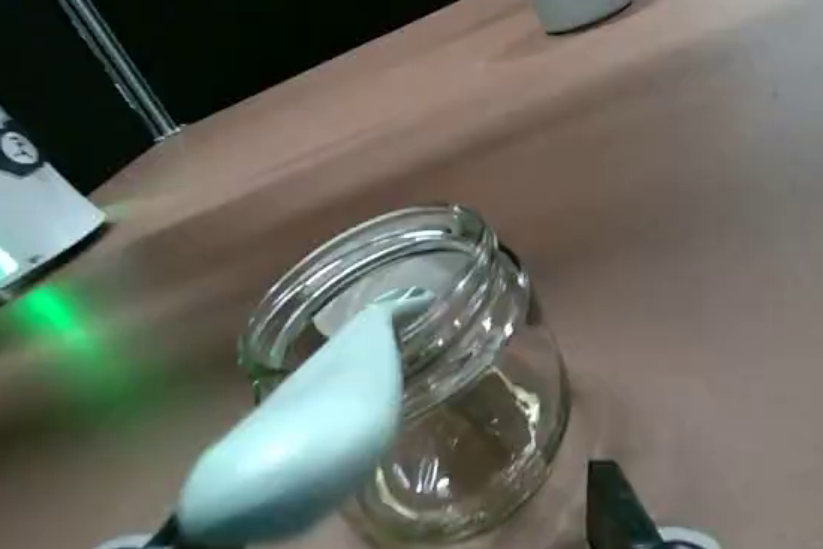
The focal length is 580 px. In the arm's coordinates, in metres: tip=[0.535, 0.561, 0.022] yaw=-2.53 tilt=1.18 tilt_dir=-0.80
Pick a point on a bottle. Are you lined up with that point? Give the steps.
Bottle: at (409, 376)
Spot straight below the gripper: (431, 483)
Error right in the picture ≈ 0.012 m, after correcting for the viewing angle (in raw pixels, the point is left of the landing spot)
Error up in the picture ≈ -0.005 m, after correcting for the viewing angle (in raw pixels, the point is above the landing spot)
Picture right, in the arm's axes = (cos(yaw), sin(yaw)) = (cos(-2.53), sin(-2.53)) = (-0.819, -0.574)
Picture up, in the arm's axes = (-sin(yaw), cos(yaw)) = (0.574, -0.819)
Move = error right × picture right + error up × picture up = 0.012 × (-0.819, -0.574) + (-0.005) × (0.574, -0.819) = (-0.013, -0.003) m
Target = tip + move = (0.535, 0.561) + (-0.013, -0.003) = (0.522, 0.558) m
Length of the move = √((-0.013)² + (-0.003)²) = 0.013 m
Lined up (within 0.02 m)? 0.013 < 0.02, so yes
